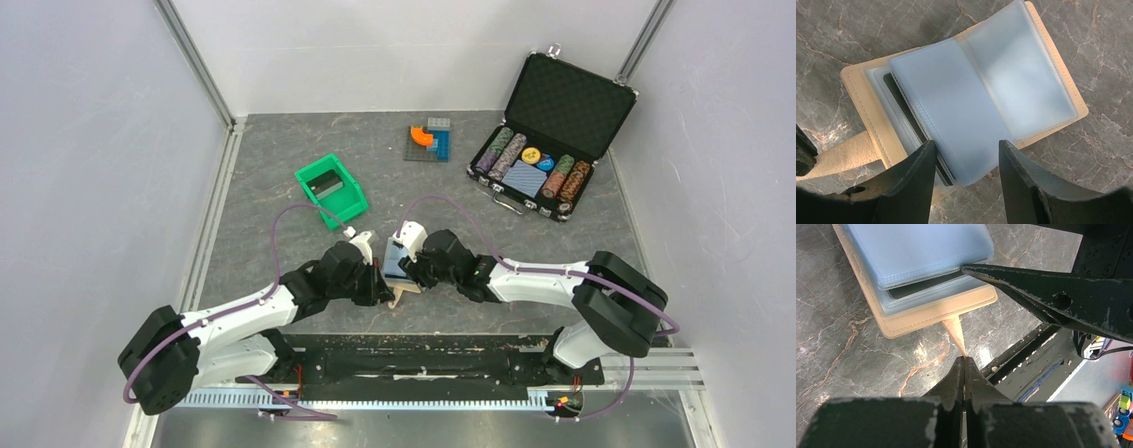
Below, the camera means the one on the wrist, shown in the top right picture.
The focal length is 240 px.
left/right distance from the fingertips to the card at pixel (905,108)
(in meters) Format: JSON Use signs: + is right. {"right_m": -0.041}
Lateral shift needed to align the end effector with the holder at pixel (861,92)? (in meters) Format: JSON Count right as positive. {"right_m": -0.069}
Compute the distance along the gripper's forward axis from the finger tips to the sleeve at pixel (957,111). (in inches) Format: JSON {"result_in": 0.9}
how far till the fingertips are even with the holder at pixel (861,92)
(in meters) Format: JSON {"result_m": 0.029}
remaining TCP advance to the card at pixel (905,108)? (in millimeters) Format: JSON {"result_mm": 22}
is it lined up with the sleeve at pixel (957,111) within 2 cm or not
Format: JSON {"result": true}
